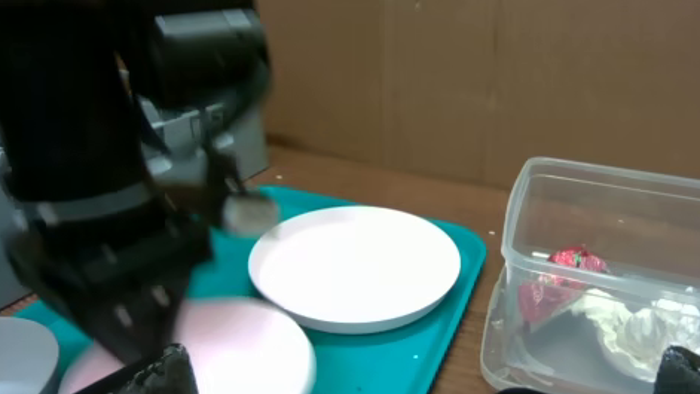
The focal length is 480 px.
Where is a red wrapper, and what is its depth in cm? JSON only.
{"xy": [547, 293], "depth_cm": 30.2}
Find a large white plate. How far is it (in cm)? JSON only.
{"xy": [352, 265], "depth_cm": 44.4}
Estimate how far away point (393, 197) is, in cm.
60.2
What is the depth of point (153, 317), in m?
0.256
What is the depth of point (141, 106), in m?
0.258
